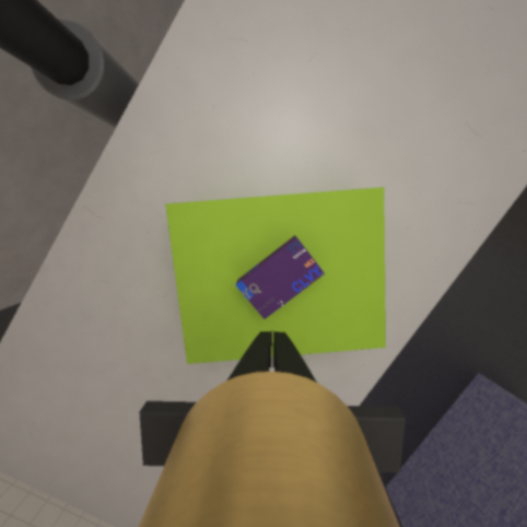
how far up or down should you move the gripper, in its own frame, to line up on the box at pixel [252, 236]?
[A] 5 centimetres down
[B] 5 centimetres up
[B] 5 centimetres up
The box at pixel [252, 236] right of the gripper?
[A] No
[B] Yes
[A] No
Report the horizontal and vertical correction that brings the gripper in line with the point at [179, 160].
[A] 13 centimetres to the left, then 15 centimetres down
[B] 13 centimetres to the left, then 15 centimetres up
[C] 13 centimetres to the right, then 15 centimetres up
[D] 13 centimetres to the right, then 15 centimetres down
[B] 13 centimetres to the left, then 15 centimetres up
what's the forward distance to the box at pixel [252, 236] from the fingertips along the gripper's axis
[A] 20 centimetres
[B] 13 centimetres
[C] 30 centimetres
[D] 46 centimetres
[B] 13 centimetres
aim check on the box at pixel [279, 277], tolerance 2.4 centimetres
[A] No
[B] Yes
[B] Yes
